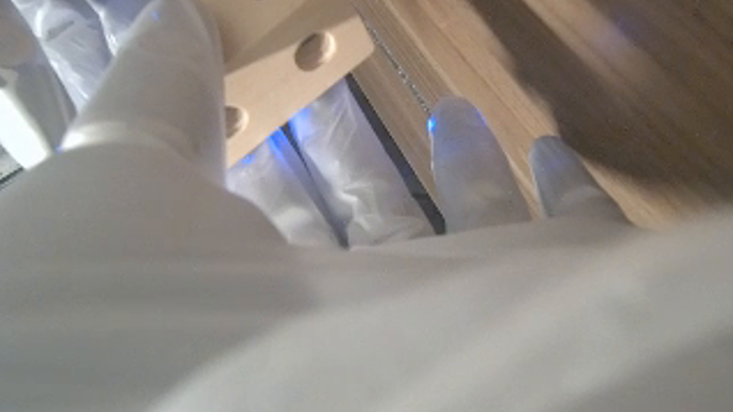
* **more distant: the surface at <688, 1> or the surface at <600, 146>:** The surface at <600, 146>.
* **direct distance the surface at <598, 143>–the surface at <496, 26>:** 0.060 metres.
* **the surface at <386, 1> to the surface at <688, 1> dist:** 0.254 metres.
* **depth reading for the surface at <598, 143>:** 0.171 metres.
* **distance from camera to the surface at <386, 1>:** 0.339 metres.
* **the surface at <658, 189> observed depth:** 0.152 metres.
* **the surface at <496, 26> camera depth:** 0.200 metres.
